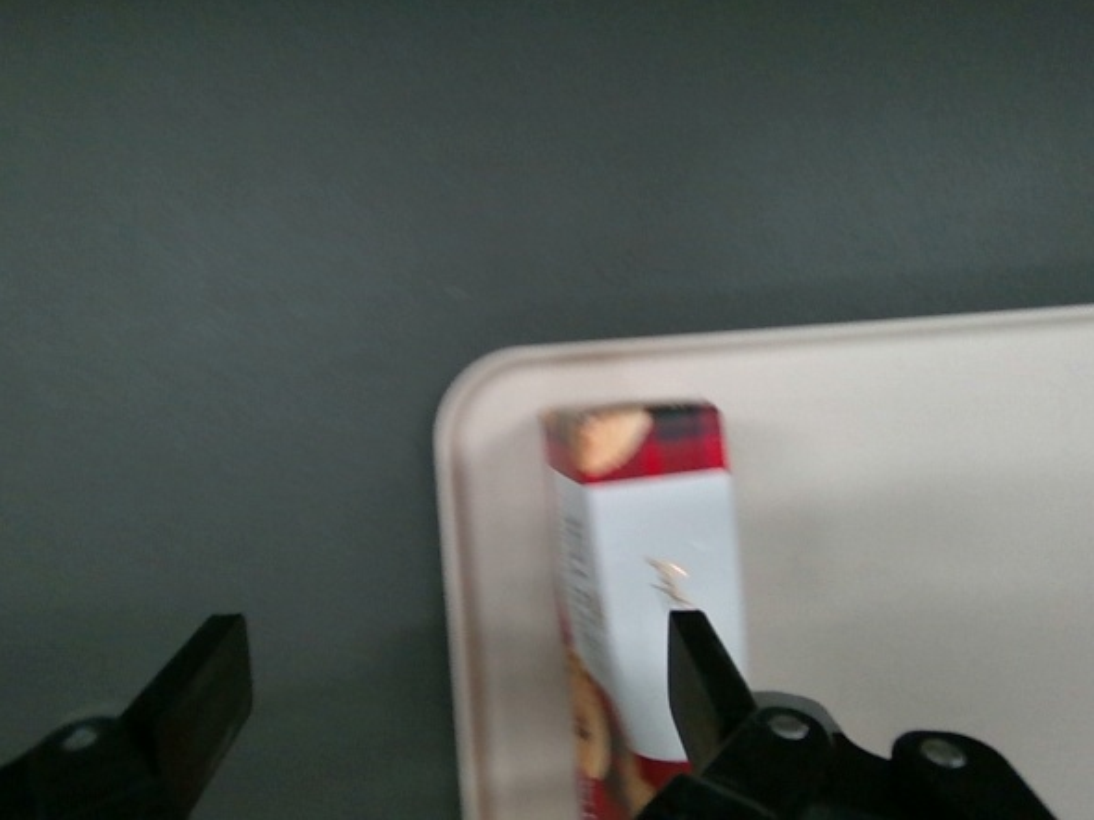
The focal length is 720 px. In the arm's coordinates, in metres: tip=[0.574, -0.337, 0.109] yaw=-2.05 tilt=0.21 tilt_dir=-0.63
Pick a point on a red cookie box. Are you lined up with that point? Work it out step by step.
Red cookie box: pixel (646, 579)
Spot straight below the gripper: (463, 533)
Error right in the image: about 0.052 m
Error up in the image: about 0.000 m
Image right, in the arm's axes = (cos(yaw), sin(yaw)) = (cos(-2.05), sin(-2.05)) = (-0.461, -0.887)
Image up, in the arm's axes = (-sin(yaw), cos(yaw)) = (0.887, -0.461)
Move = error right * image right + error up * image up = 0.052 * (-0.461, -0.887) + 0.000 * (0.887, -0.461) = (-0.024, -0.046) m
New position = tip + move = (0.574, -0.337) + (-0.024, -0.046) = (0.550, -0.383) m
Length of the move = sqrt((-0.024)^2 + (-0.046)^2) = 0.052 m
Lined up (within 0.02 m)? 0.052 >= 0.02, so no
